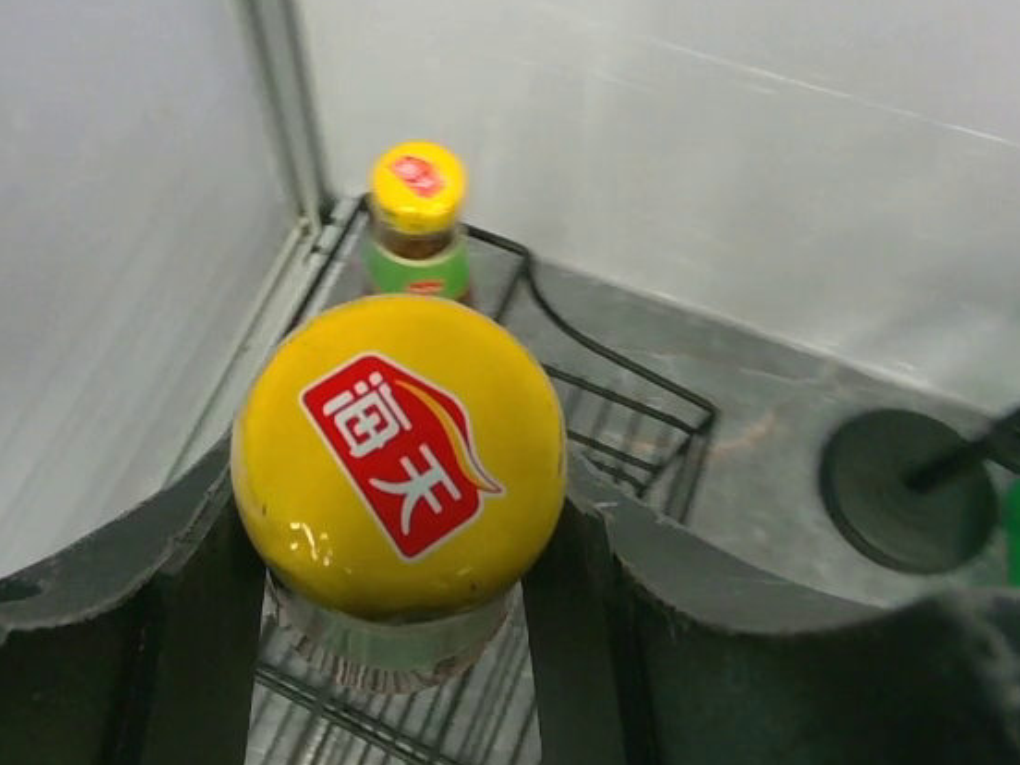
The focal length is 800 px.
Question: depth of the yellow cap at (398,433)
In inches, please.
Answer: approx. 3.5 in

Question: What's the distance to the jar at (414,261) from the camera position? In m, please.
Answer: approx. 0.297 m

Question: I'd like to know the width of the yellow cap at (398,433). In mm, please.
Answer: approx. 40 mm

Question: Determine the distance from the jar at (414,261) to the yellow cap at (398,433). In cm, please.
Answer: approx. 21.2 cm

